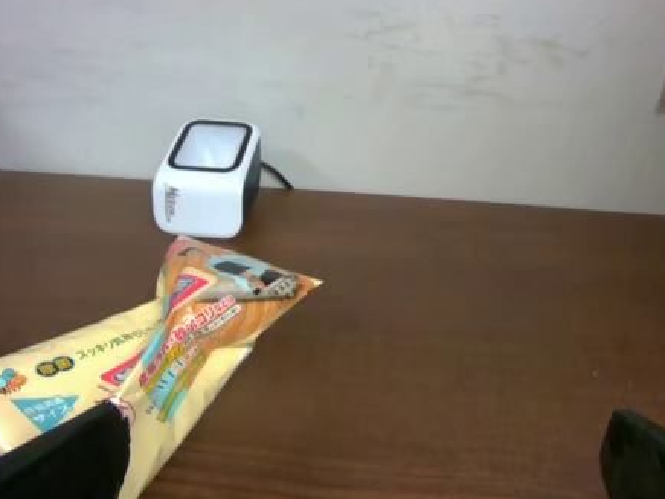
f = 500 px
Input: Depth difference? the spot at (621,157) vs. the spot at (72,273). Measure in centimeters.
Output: 13.2 centimeters.
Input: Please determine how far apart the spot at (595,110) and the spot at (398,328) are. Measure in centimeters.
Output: 37.9 centimeters.
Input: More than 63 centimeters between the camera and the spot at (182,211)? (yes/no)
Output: No.
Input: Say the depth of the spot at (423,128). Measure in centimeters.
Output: 58.8 centimeters.
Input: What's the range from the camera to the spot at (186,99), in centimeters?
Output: 59.7 centimeters.
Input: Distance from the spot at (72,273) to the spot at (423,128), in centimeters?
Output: 40.1 centimeters.
